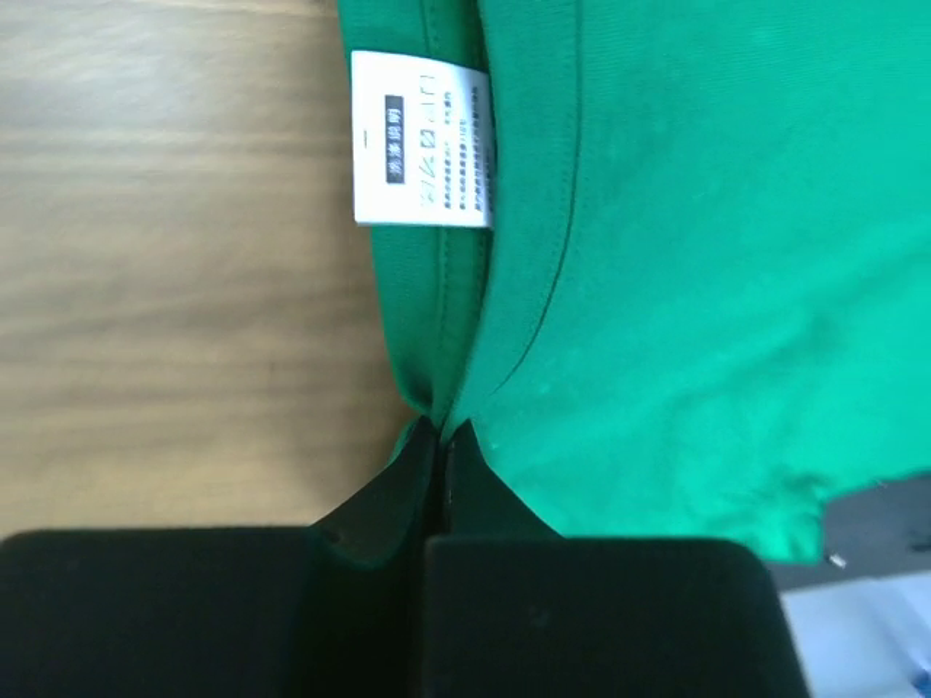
Moving the gripper left: does that take it away from the green t-shirt located at (680,342)? yes
Given that the green t-shirt located at (680,342) won't move, must the small white tag go left or right to reach it? right
Moving forward 0.8 inches, would the gripper's fingertips stop short of the green t-shirt located at (680,342)? yes
If the green t-shirt located at (680,342) were pushed to the small white tag, would it move closer to the viewer or farther from the viewer? closer
